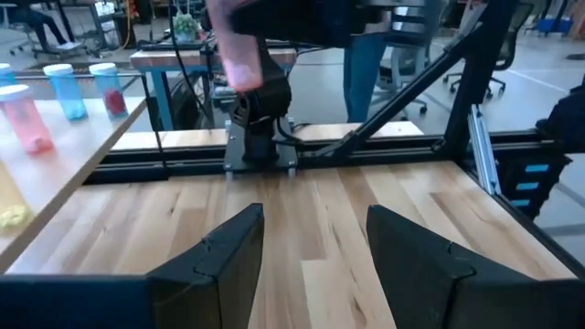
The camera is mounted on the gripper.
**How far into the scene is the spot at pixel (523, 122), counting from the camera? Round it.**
roughly 2.43 metres

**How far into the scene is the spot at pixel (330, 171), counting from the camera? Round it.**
roughly 0.52 metres

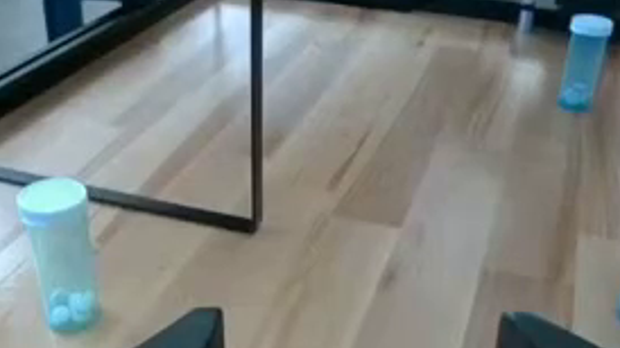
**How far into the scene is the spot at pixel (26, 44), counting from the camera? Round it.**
roughly 2.89 metres

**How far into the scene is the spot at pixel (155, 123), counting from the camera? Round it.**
roughly 0.47 metres

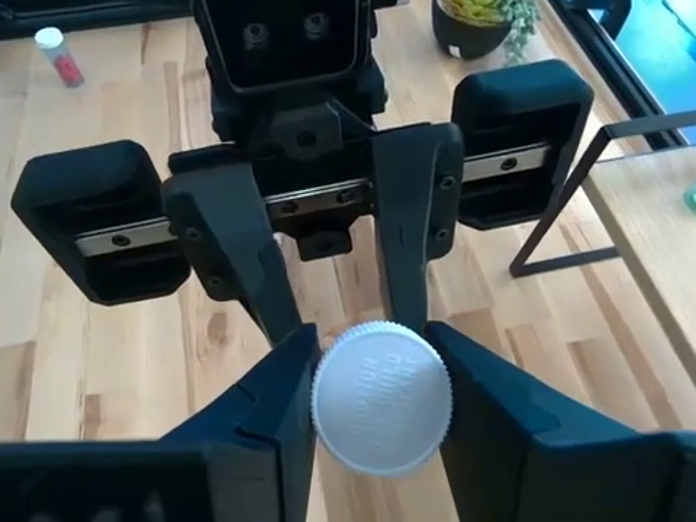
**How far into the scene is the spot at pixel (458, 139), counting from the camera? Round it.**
roughly 0.16 metres

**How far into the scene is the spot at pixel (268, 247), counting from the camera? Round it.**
roughly 0.14 metres

